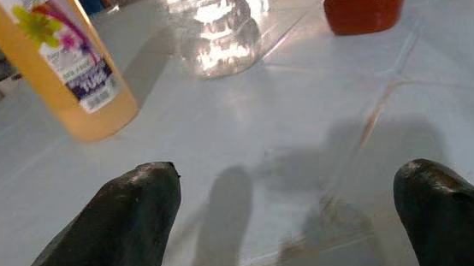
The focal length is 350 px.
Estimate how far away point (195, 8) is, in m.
0.232
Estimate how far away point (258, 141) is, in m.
0.186
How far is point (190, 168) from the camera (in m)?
0.186
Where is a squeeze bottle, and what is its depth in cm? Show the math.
Position in the image: (63, 50)
Edge pixels: (16, 67), (91, 23)
Size in pixels = √((91 - 16)² + (67 - 23)²) = 87 px
Physical size ≈ 5.0 cm
Distance = focal length × physical size / size in pixels = 350 × 5.0 / 87 = 20.1 cm
